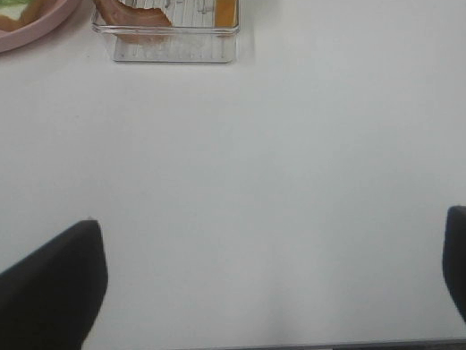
The in-plane displacement between the gripper axis and the white bread slice at (11, 18) amounts to 23.9cm left and 1.6cm up.
The left/right displacement of the bacon at (116, 13) relative to the tool tip is 13.8cm left.
From the fingertips, the distance to the pink plate at (6, 40) comes to 39.9cm.
Aligning the fingers with the bacon at (116, 13), as seen in the wrist camera, takes a vertical move of 2.1cm up.
